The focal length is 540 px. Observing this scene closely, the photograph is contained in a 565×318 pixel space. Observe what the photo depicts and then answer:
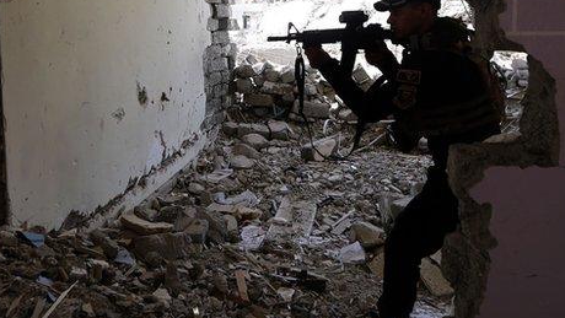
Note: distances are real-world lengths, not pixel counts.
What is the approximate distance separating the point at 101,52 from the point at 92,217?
3.65 ft

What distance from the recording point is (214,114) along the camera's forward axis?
6149 mm

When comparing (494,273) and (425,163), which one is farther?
(425,163)

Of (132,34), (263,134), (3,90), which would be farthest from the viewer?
(263,134)

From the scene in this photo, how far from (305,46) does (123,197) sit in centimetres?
216

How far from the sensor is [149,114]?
4345mm

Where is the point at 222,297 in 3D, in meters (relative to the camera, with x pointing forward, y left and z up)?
(3.02, 0.35, -0.75)

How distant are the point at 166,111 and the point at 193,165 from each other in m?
0.84

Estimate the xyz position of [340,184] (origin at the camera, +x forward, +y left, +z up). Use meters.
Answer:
(5.10, -0.49, -0.22)

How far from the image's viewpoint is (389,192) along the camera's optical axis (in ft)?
16.0

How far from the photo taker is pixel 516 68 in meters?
6.88

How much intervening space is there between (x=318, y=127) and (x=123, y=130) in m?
3.09

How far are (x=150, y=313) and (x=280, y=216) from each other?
2004mm

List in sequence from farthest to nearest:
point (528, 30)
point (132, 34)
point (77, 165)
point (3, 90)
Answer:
point (132, 34), point (77, 165), point (3, 90), point (528, 30)

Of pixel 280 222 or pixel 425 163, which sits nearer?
pixel 280 222

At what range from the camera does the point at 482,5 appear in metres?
1.68

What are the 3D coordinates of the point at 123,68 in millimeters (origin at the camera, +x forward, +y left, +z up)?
(3808, 1185, 674)

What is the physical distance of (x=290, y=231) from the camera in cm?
412

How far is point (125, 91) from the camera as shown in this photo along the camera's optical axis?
388cm

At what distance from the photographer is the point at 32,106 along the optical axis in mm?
2685

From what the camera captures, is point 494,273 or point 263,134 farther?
point 263,134

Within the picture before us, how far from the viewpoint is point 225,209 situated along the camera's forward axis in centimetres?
444

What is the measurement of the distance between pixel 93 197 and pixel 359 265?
70.3 inches
